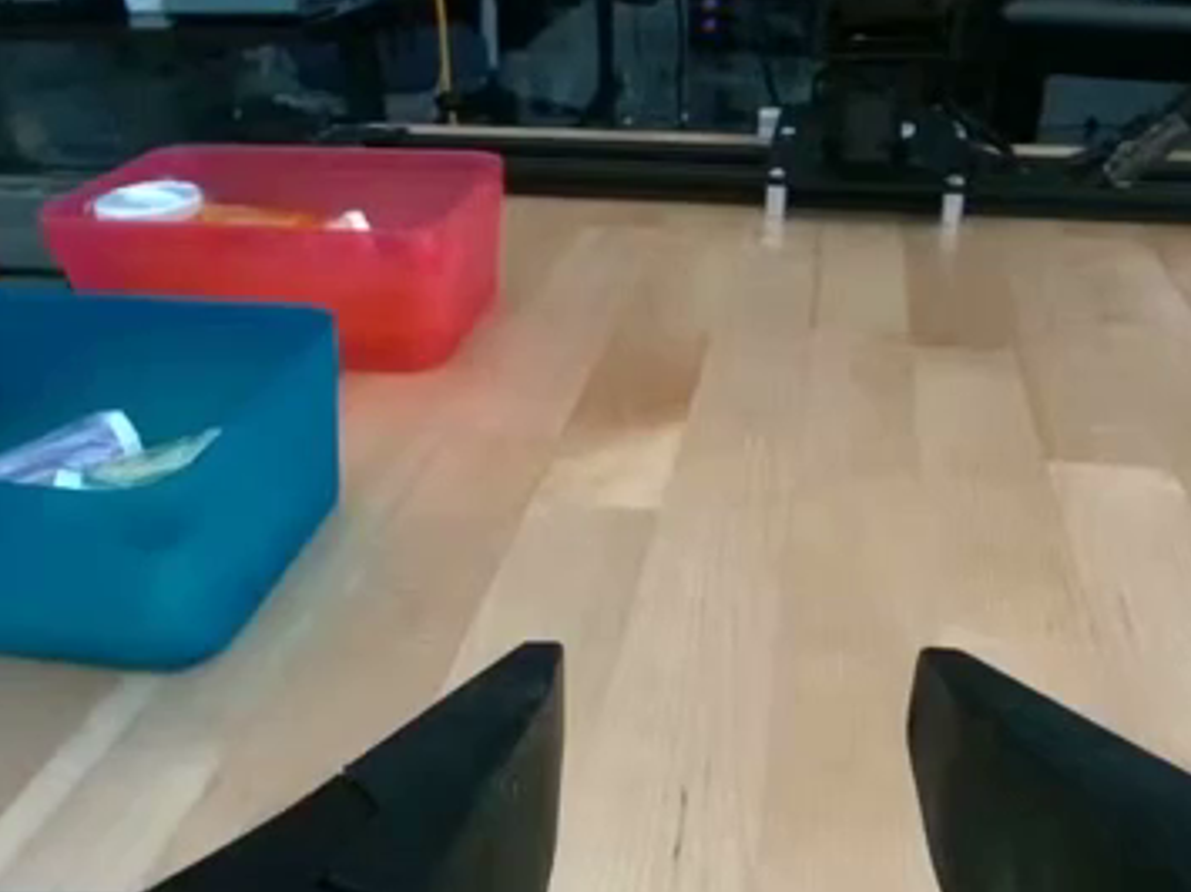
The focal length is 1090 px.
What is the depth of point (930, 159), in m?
0.665
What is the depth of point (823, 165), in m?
0.677
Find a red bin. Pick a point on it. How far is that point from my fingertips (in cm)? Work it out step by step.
Where the fingertips would meet: pixel (745, 705), depth ≈ 11.0 cm
Red bin: pixel (384, 233), depth ≈ 45.4 cm
Forward = object depth − fingertip depth = 45.4 − 11.0 = 34.4 cm
Right of the fingertips ≈ -11.9 cm
Down from the fingertips ≈ -13.7 cm
Distance = √(forward² + right² + down²) = √(34.4² + (-11.9)² + (-13.7)²) = 38.9 cm
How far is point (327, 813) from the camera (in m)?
0.069
